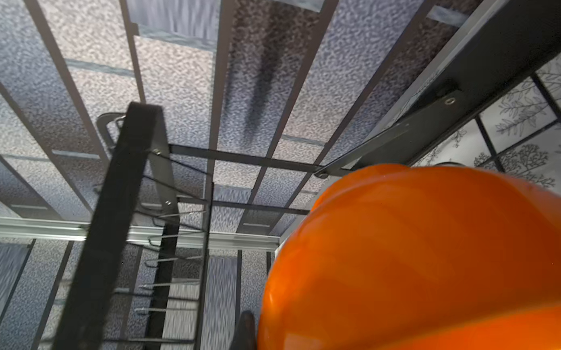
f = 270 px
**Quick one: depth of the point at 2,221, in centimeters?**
It's 61.6cm away.

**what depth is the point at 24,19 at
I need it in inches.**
Depth: 9.7in.

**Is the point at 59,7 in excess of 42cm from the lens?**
no

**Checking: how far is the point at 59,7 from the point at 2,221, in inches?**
Around 25.9in, point to point.

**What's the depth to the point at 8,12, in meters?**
I'd estimate 0.239m.

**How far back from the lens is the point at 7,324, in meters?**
Depth: 0.557m.

